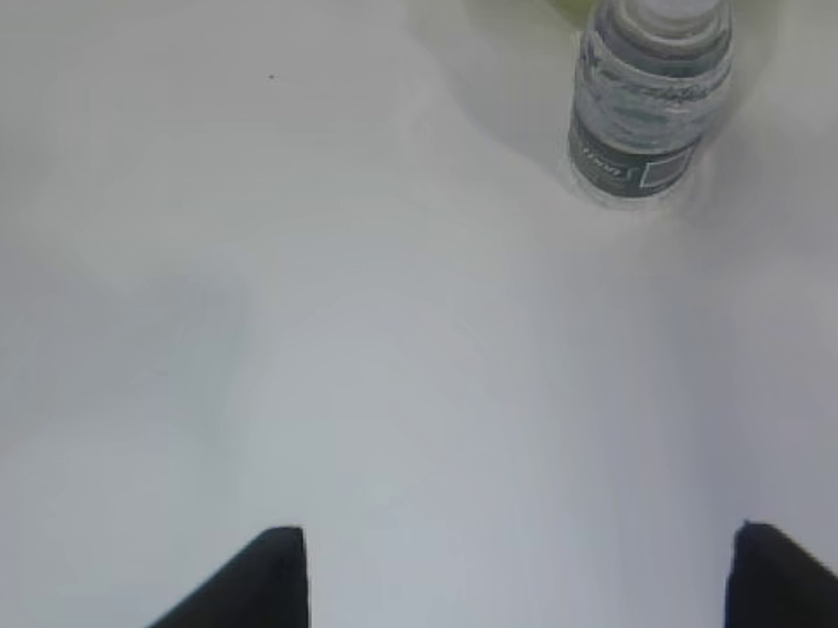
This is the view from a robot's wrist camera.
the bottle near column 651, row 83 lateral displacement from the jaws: 0.050 m right.
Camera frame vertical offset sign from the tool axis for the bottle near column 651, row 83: Up.
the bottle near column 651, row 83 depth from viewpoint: 0.307 m.
